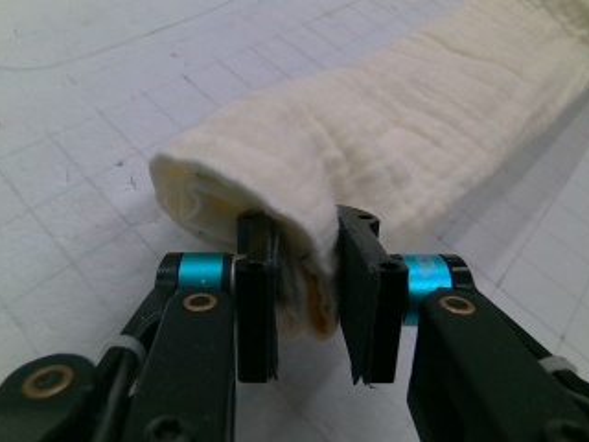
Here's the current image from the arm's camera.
The spot at (549, 94) sits 19.5 centimetres from the camera.
The spot at (588, 242) lies at roughly 16.5 centimetres from the camera.
Between the spot at (275, 424) and the spot at (24, 59), the one lying at greater depth is the spot at (24, 59).
From the camera's viewpoint, the farther of the spot at (135, 98) and the spot at (37, 277) is the spot at (135, 98).
A string stretched from the spot at (65, 102) to the spot at (275, 424) would measure 13.3 centimetres.
The distance separating the spot at (588, 242) and the spot at (549, 94) is roughly 7.4 centimetres.
